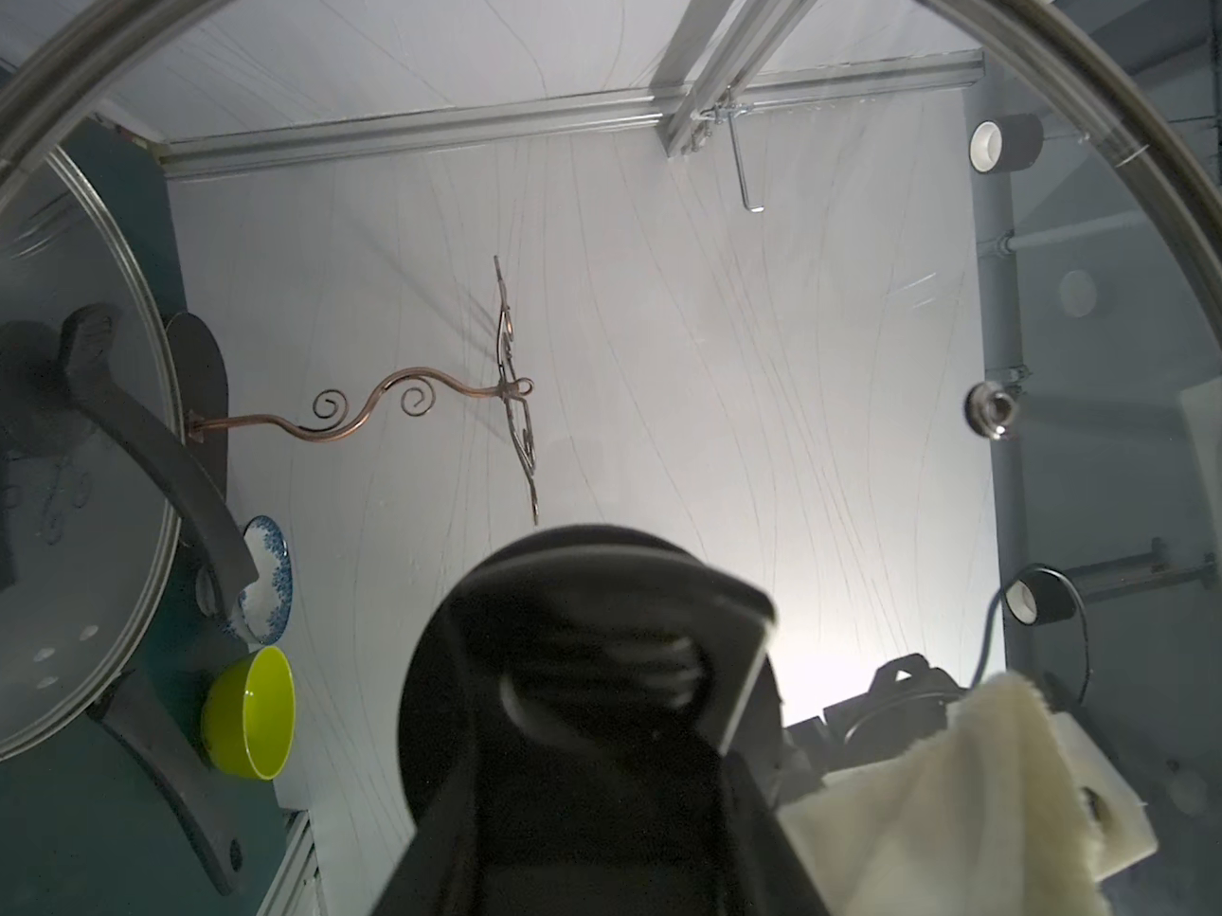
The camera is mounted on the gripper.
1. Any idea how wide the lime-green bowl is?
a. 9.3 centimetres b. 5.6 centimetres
a.
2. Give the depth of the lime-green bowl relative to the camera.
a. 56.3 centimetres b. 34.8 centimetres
a.
